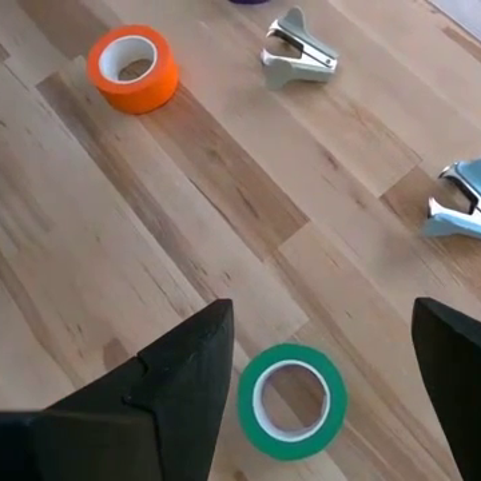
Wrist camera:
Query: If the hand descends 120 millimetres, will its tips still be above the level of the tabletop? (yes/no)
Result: Yes.
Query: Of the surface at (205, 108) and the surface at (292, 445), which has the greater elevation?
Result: The surface at (292, 445).
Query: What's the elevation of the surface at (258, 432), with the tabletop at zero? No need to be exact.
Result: About 24 millimetres.
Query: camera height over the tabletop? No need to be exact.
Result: About 277 millimetres.
